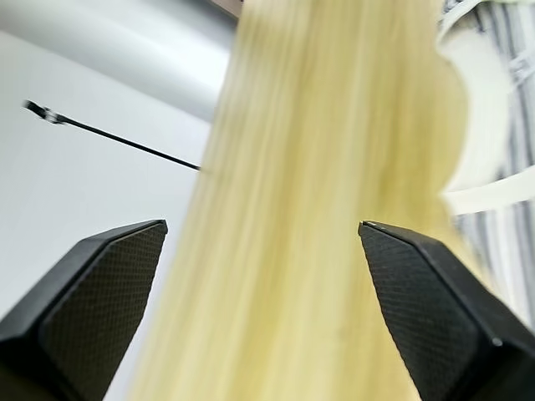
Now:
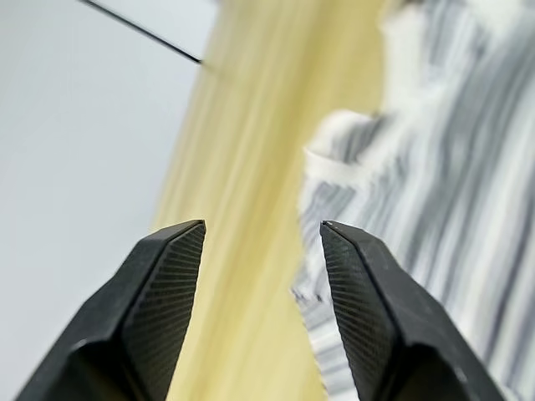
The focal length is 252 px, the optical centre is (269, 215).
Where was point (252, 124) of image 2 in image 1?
[255, 218]
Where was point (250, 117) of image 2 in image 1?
[252, 213]
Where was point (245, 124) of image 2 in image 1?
[248, 218]
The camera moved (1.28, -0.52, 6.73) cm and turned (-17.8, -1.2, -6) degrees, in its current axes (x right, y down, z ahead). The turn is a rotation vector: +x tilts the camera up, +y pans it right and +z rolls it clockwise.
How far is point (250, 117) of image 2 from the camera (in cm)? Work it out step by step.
In image 1: (252, 213)
Lens distortion: small
Without the rotation = (252, 213) rotated by (17.8, 1.2, 6) degrees = (261, 130)
Disparity in y = 130 - 117 = 13 px
Pixels from centre = 130 - 215 = -85 px
Depth = (focal length · move down - pixels from centre · move ahead) / disparity = (252 · (-0.52) - (-85) · 6.73) / 13 = (-131.04 - (-572.05)) / 13 = 441.01 / 13 = 33.9 cm
